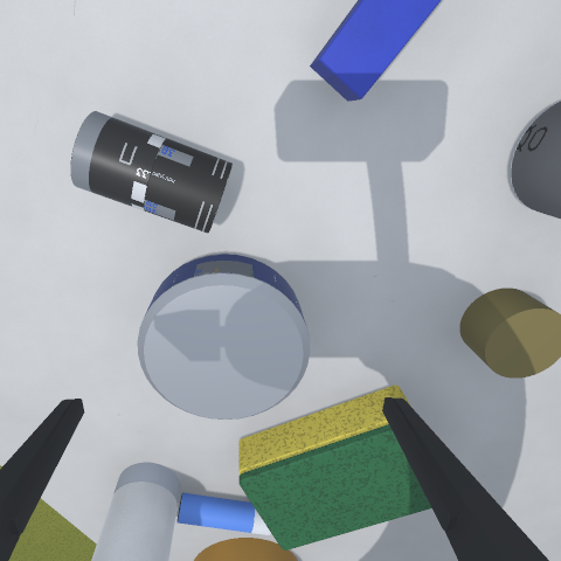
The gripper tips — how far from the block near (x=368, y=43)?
Around 14.0 cm.
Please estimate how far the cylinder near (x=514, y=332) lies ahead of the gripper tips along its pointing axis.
Around 6.9 cm.
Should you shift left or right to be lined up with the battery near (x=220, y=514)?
Left.
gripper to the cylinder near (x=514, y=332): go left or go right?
Right.
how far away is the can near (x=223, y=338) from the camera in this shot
Around 17.9 cm.
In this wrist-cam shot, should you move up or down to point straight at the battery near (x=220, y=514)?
Down.
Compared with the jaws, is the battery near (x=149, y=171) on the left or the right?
Left.
